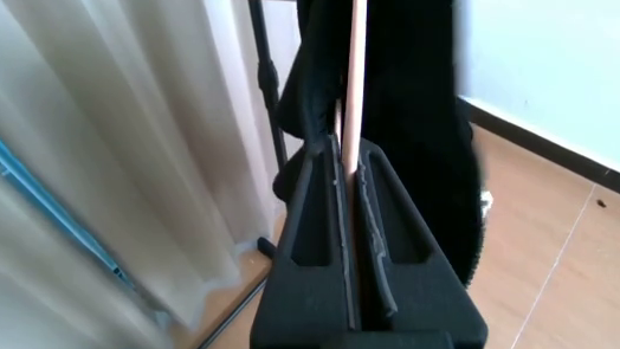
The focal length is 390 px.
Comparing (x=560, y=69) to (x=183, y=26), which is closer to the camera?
(x=183, y=26)

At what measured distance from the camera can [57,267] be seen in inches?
32.90

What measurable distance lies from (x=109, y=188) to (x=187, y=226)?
0.273m

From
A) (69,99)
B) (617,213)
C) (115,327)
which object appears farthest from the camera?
(617,213)

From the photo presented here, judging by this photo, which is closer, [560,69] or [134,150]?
[134,150]

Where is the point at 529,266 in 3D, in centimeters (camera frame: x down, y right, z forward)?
(30.4, 72.4, 125.7)

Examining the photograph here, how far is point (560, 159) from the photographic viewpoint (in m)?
1.507

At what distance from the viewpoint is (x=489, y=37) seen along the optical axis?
1.450 m

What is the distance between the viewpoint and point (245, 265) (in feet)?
4.516

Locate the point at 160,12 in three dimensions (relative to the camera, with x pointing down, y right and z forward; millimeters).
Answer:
(-289, -266, 680)

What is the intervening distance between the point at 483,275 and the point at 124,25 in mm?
1215

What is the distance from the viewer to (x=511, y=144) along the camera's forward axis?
5.370ft

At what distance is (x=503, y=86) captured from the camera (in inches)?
60.26

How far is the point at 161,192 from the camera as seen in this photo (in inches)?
37.15

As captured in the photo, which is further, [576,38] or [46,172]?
[576,38]

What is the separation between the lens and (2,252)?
2.411ft

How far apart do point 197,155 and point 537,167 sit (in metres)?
1.330

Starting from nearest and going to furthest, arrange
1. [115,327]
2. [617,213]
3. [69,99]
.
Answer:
1. [69,99]
2. [115,327]
3. [617,213]

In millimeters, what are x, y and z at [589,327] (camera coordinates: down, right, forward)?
(448, 822, 1115)

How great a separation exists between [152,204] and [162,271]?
0.734ft

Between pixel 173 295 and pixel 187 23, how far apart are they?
79.2 cm

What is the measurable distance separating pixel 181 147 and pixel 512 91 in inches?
50.87

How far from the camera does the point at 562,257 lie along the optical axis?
1.267 metres
